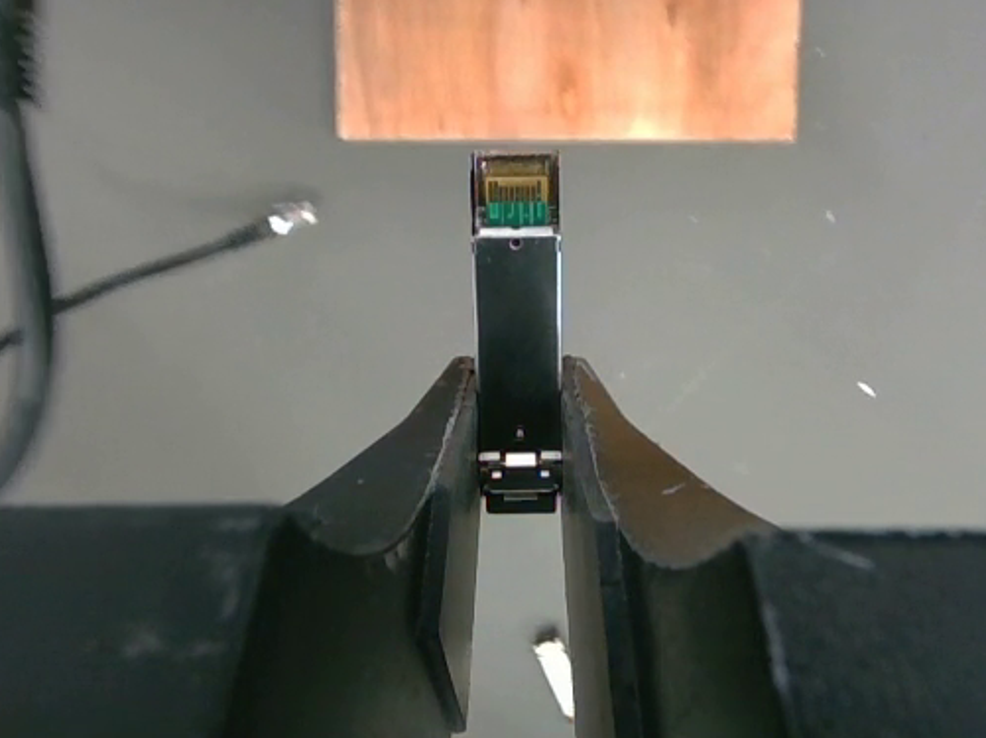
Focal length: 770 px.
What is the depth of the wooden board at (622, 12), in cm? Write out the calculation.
True size ≈ 22.5 cm
Edges: (335, 12), (801, 12)
Size in pixels = 801 − 335 = 466 px
Depth = focal length × true size ÷ size in pixels = 770 × 22.5 ÷ 466 = 37.2 cm
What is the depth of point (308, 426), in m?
0.412
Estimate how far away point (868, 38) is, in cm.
36.8
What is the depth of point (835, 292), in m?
0.384
